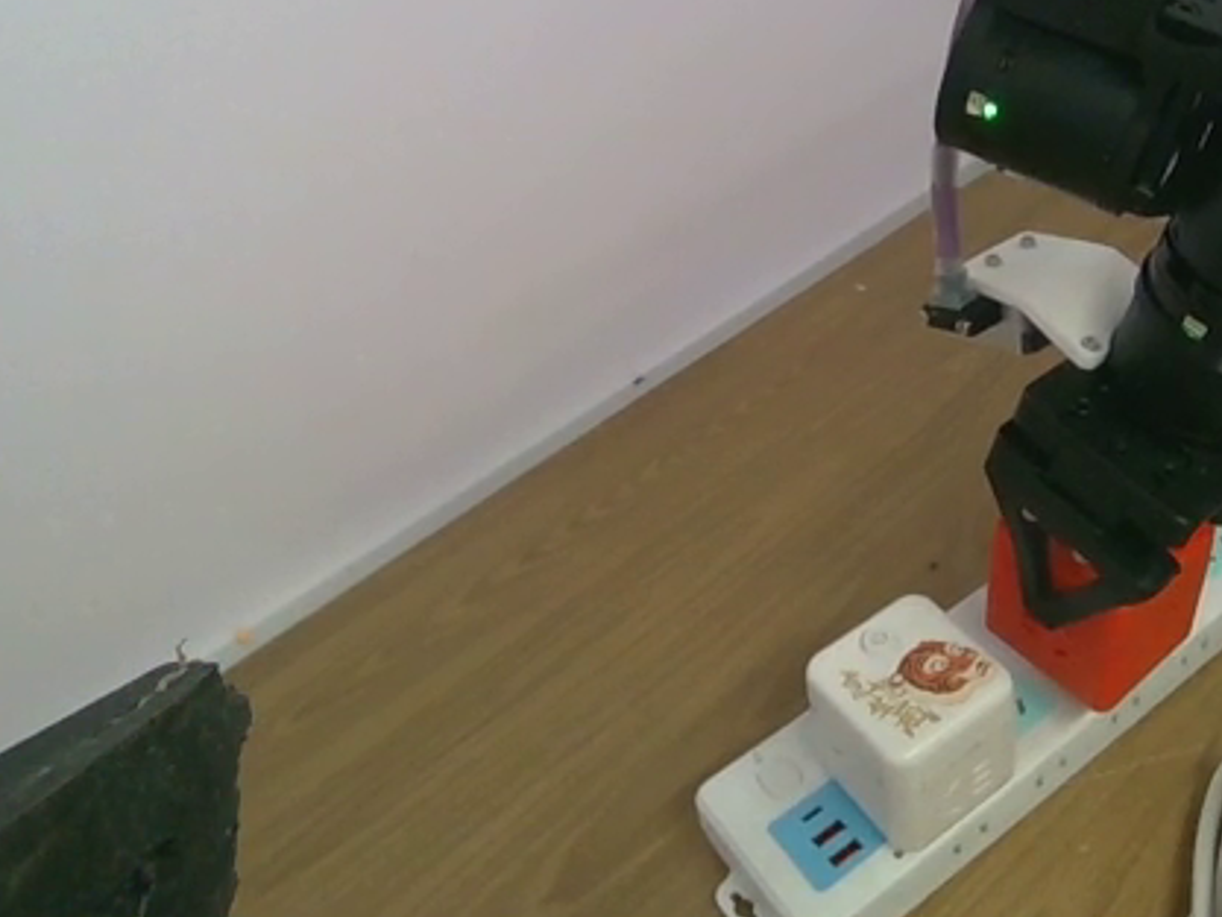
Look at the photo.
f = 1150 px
Teleop here, how wide is the white cube so I can set the jaws?
(A) 0.8 in (B) 5.4 in (C) 2.8 in (D) 1.5 in
(C)
Estimate, in the real 3D scene, the distance from the long white power strip seen at (839, 897) to the white cube seen at (909, 707).
(A) 6.1 in (B) 12.8 in (C) 2.9 in
(C)
What's the range from the camera to the long white power strip?
(A) 10.5 in (B) 34.7 in (C) 23.3 in (D) 15.6 in
(D)
